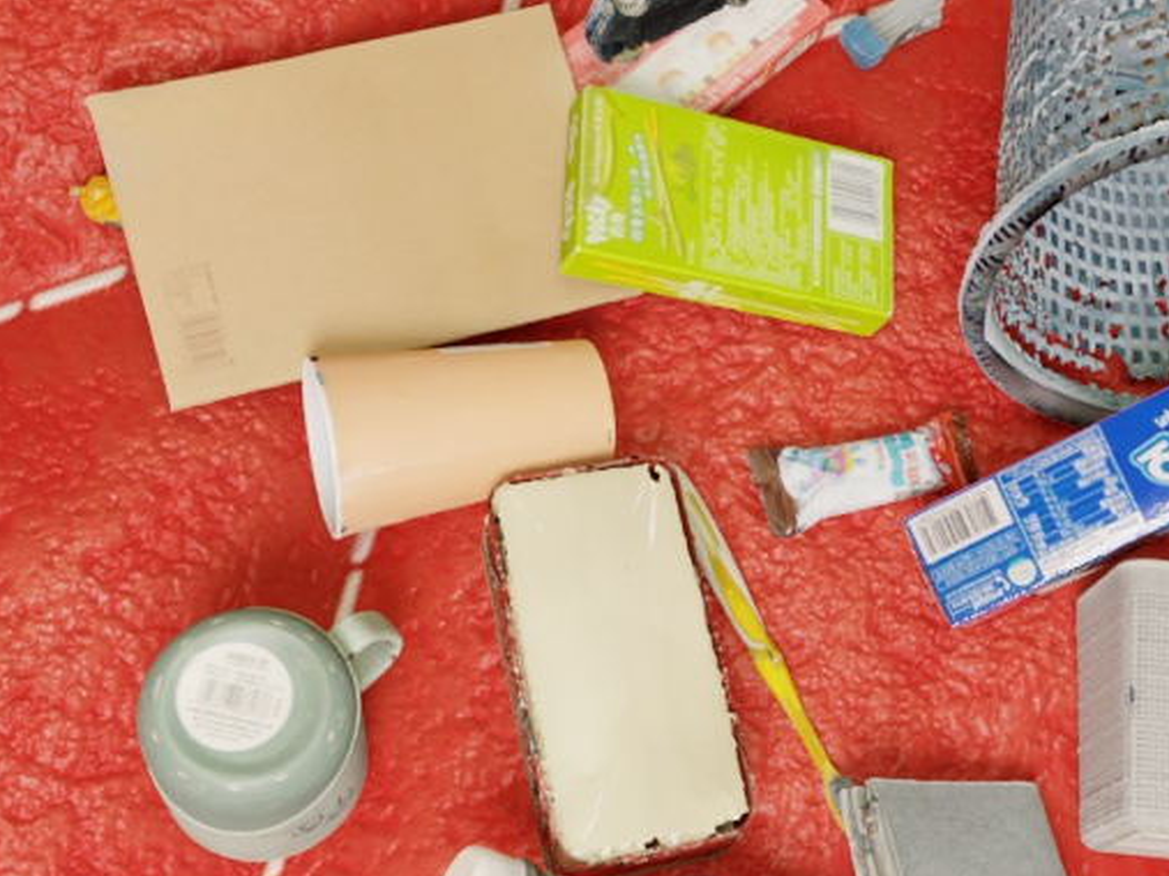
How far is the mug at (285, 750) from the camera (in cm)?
83.7
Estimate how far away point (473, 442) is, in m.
0.872
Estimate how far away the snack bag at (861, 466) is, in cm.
96.1
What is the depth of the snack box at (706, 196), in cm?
97.0
